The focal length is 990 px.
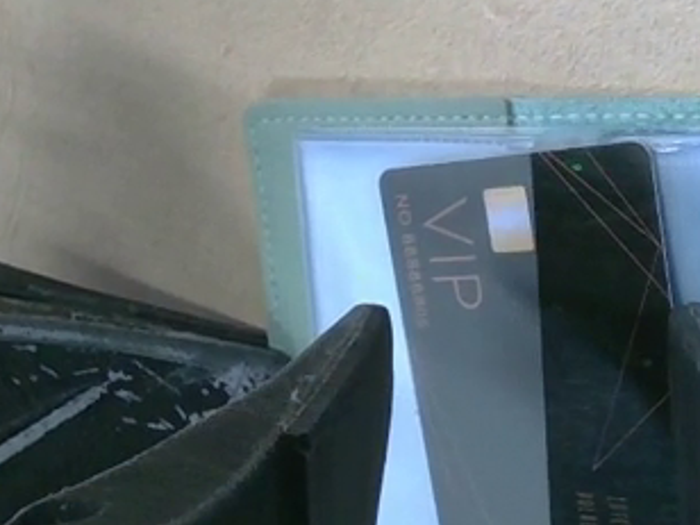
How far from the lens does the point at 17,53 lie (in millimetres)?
248

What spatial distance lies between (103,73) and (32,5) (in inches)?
1.03

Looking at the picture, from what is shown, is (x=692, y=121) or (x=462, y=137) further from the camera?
(x=462, y=137)

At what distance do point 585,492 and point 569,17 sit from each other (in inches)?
3.13

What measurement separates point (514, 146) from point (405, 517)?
7.8 cm

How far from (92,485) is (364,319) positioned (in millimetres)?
59

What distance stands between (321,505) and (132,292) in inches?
5.83

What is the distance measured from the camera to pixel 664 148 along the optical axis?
14.5 cm

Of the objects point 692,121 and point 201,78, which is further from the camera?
point 201,78

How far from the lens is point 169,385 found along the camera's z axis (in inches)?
7.56

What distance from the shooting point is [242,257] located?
8.56 inches

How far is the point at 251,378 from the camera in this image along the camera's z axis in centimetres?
19.6

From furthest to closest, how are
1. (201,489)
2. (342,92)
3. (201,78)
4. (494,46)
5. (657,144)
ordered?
(201,78)
(342,92)
(494,46)
(657,144)
(201,489)

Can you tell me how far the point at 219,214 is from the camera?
0.219m

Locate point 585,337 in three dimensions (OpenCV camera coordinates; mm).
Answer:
(39, 12, 159)

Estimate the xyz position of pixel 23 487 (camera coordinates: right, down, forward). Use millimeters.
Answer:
(-56, 39, 187)

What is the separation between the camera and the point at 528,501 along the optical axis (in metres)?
0.174

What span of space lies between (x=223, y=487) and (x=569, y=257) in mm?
89

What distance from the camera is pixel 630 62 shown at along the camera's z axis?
0.151 metres

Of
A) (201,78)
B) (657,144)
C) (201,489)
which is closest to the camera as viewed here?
(201,489)

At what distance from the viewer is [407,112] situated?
18.1 centimetres

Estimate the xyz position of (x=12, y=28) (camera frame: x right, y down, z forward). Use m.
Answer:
(-0.077, -0.055, 0.246)

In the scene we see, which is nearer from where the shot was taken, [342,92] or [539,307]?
[539,307]
